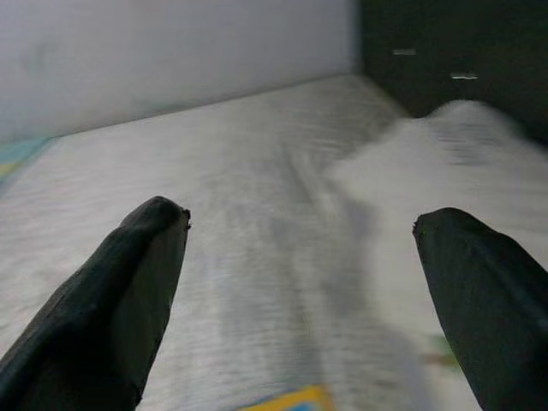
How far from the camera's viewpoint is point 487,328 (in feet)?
0.23

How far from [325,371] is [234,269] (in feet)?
0.79

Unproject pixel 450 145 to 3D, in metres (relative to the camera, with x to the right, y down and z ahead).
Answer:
(0.255, -0.086, 0.504)

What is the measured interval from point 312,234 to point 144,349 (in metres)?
0.60

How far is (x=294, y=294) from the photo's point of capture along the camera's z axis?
1.831ft

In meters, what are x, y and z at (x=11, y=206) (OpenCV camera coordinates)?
(-0.746, 0.007, 0.982)

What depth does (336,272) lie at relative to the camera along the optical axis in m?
0.58

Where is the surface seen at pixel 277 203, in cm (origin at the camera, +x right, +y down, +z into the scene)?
(0.6, -0.2, 75.6)

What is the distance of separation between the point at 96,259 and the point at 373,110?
102.6 cm

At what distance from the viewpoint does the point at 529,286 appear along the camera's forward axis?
0.06m

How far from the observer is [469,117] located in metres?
0.56

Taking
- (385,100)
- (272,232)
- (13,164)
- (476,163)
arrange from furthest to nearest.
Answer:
(13,164)
(385,100)
(272,232)
(476,163)

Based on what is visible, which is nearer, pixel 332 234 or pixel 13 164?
pixel 332 234

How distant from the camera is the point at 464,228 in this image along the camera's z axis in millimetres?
82

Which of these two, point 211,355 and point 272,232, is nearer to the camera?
point 211,355

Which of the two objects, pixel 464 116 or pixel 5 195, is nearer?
pixel 464 116

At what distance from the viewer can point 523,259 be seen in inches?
2.75

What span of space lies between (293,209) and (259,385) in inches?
14.27

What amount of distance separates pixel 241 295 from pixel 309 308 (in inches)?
4.59

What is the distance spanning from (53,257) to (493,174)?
2.740 feet

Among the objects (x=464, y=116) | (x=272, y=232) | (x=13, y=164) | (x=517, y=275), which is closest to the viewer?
(x=517, y=275)

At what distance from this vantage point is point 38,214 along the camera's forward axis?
916mm

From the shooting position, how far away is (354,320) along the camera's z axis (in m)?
0.50
